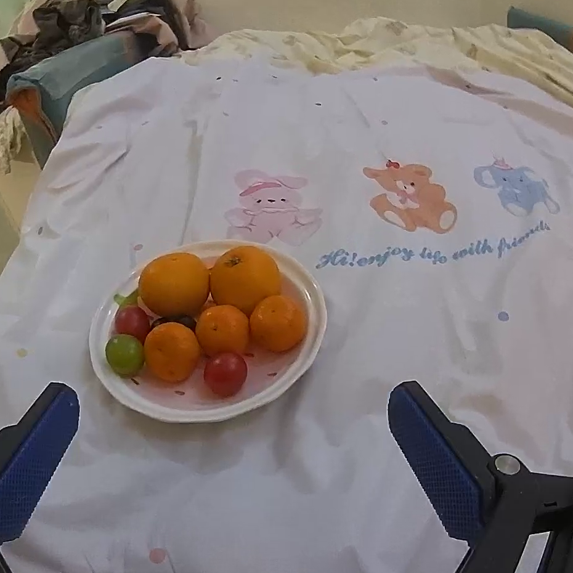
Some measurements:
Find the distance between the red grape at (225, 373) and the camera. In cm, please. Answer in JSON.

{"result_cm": 26.8}

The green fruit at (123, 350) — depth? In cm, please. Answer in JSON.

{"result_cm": 28.2}

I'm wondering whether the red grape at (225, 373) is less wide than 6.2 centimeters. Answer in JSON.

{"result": true}

